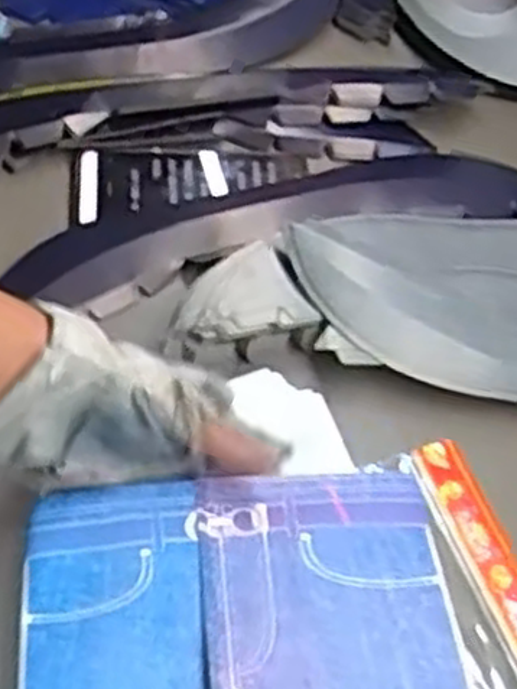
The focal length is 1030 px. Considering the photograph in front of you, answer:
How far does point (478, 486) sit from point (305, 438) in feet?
0.36

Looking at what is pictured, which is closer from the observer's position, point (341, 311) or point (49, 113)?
point (341, 311)

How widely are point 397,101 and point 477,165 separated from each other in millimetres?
75

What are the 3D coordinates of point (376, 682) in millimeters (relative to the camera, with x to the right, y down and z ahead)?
(51, 147, 453)

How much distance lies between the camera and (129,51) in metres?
0.77

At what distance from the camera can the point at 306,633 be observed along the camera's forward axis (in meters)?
0.47

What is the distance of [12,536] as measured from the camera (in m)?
0.57

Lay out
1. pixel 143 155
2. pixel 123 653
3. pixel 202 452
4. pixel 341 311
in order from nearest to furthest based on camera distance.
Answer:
1. pixel 123 653
2. pixel 202 452
3. pixel 341 311
4. pixel 143 155

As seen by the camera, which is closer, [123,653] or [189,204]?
[123,653]

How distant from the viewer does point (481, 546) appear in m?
0.61

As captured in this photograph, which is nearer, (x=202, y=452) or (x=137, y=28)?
(x=202, y=452)

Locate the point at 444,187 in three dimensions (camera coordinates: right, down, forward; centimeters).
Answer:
(13.1, -11.2, 74.4)

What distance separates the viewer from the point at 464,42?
80.3 centimetres

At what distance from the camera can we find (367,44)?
846mm

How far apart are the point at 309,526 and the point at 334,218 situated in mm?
246

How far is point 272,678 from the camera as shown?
0.46m

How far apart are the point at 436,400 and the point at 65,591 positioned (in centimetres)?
27.0

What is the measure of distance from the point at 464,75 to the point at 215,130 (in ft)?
0.66

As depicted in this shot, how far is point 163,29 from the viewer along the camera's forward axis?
0.78m

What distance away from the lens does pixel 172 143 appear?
735 mm

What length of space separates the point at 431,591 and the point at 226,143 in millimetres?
380

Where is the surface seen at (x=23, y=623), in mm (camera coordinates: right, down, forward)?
(-110, 130, 475)

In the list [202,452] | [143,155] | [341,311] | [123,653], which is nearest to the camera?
[123,653]
